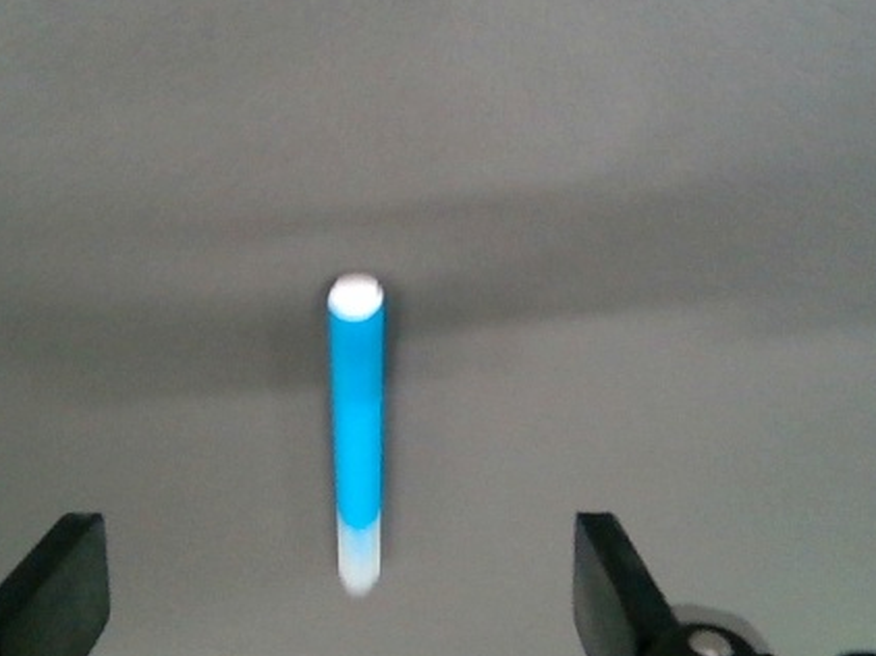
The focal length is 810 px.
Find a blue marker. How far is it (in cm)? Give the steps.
Position in the image: (358, 430)
Opposite edges: (333, 435), (385, 435)
Span in pixels = 385 − 333 = 52 px
Actual span ≈ 1.6 cm
Distance from the camera = focal length × actual span ÷ span in pixels = 810 × 1.6 ÷ 52 = 24.9 cm
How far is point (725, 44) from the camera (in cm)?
18.8
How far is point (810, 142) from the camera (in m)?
0.201
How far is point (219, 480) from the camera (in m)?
0.276
